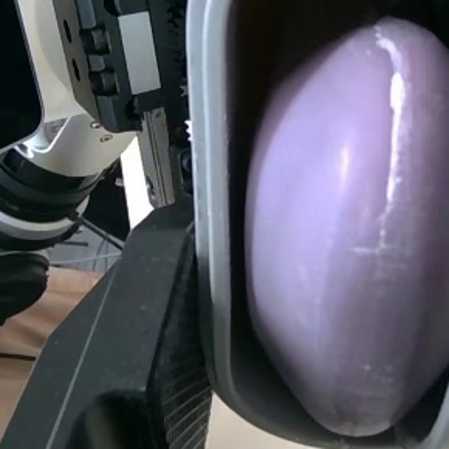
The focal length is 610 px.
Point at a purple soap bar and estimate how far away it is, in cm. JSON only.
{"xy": [359, 217], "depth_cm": 5.5}
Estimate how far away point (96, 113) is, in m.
0.14
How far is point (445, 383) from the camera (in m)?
0.06
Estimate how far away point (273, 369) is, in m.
0.07
